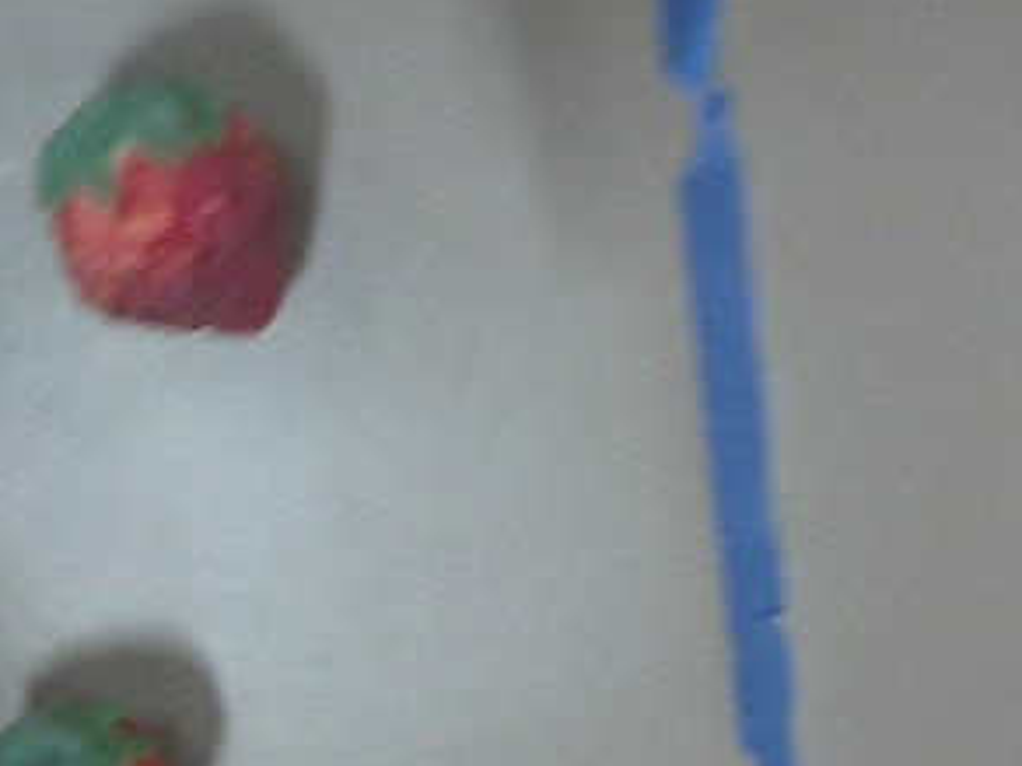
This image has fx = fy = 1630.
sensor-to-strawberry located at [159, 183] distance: 210 millimetres
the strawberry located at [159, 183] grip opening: 31 millimetres
